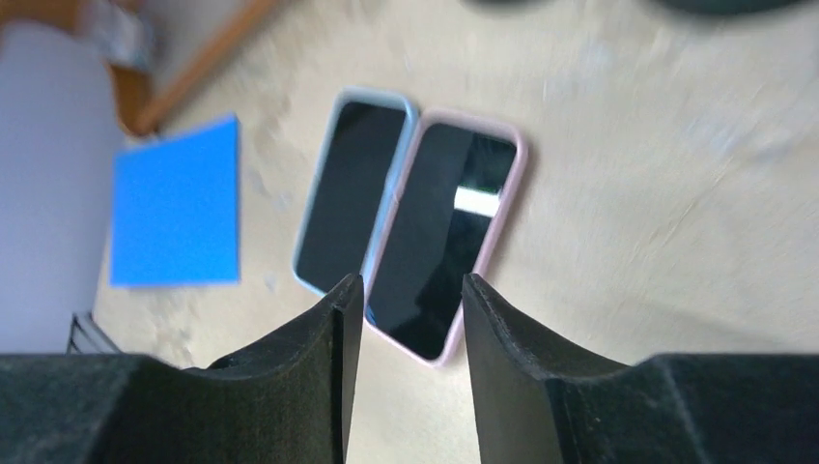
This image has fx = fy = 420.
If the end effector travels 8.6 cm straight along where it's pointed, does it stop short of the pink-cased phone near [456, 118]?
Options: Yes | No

Yes

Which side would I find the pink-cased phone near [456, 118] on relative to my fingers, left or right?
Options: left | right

right

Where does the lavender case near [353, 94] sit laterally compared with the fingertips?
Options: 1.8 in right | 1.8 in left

1.8 in left

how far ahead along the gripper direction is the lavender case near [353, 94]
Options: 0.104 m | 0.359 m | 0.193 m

0.193 m

